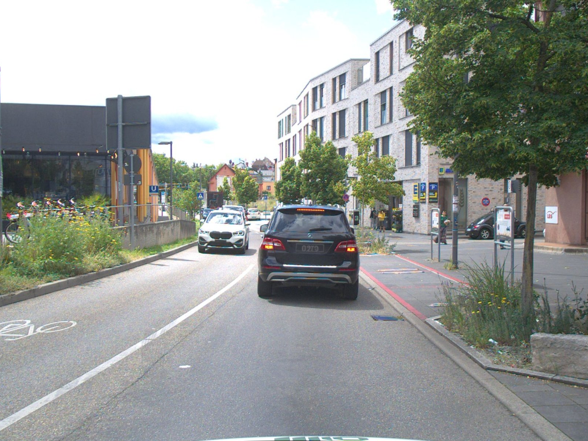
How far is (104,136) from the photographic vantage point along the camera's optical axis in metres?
22.2

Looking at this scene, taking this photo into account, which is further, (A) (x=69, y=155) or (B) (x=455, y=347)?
(A) (x=69, y=155)

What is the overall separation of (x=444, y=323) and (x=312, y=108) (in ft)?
184

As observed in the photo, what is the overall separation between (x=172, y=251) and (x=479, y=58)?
1491 centimetres

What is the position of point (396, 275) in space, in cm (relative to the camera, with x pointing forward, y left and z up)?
(1522, -263, -133)

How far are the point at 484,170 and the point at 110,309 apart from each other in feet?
19.8

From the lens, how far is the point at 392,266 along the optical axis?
17209 millimetres

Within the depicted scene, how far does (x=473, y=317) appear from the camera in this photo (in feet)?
24.3

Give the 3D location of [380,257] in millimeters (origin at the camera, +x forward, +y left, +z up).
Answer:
(20848, -3049, -1239)

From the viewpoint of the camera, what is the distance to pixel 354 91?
53.1 metres

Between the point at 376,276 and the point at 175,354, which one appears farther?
the point at 376,276

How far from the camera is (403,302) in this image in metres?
10.7

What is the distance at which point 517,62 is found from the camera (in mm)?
7475

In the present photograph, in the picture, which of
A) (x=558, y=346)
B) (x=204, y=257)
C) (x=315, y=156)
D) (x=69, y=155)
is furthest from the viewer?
(x=315, y=156)

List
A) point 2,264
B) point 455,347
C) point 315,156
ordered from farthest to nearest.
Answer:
point 315,156 > point 2,264 > point 455,347

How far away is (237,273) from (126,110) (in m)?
8.90

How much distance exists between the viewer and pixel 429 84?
7.39 meters

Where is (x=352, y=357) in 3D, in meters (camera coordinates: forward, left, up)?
(6.67, -0.66, -1.46)

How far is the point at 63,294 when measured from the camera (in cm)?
1099

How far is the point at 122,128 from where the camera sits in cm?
2117

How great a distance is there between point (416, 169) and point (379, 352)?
114 feet

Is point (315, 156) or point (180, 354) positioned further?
point (315, 156)

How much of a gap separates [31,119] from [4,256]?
11.2 meters
